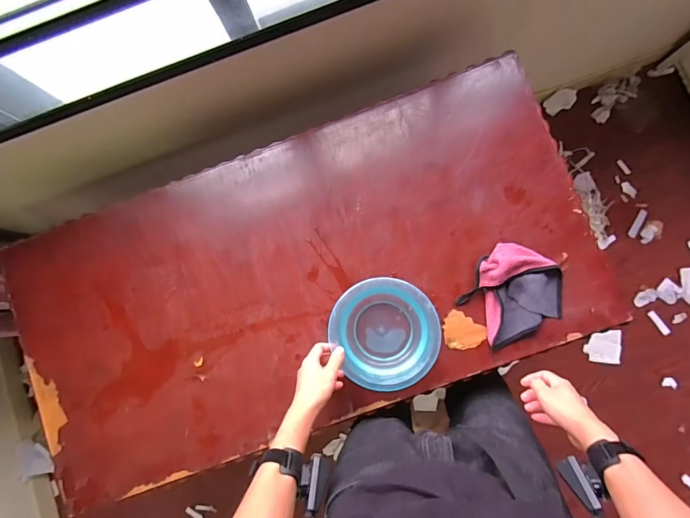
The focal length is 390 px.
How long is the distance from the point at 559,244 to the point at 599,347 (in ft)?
3.00

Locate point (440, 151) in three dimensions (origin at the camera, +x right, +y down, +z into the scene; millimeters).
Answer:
(192, -218, 789)

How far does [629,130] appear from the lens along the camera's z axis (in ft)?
4.92

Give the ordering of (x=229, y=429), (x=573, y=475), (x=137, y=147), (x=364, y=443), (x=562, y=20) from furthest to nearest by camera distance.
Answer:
(x=562, y=20), (x=137, y=147), (x=229, y=429), (x=364, y=443), (x=573, y=475)

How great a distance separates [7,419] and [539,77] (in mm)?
2434

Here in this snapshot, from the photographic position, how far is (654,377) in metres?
1.43

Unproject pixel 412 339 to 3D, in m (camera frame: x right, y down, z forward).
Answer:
(0.130, 0.154, 0.747)

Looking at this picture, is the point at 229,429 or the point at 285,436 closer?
the point at 285,436

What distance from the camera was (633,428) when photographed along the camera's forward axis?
141.1 cm

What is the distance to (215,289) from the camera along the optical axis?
0.79 m

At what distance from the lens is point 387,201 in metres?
0.79

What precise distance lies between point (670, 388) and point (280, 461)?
61.44 inches

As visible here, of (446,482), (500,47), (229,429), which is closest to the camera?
(446,482)

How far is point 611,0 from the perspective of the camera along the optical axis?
1.31 metres

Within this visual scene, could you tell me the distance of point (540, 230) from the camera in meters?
0.77

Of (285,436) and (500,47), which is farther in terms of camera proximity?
(500,47)

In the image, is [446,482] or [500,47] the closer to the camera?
[446,482]

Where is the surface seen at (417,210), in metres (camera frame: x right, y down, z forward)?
(0.145, -0.098, 0.786)

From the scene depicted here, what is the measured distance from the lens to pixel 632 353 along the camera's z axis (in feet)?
4.76

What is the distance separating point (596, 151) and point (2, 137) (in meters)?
1.82

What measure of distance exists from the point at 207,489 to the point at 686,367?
6.085 ft

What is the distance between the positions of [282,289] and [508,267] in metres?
0.44

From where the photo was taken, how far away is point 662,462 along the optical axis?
1391mm
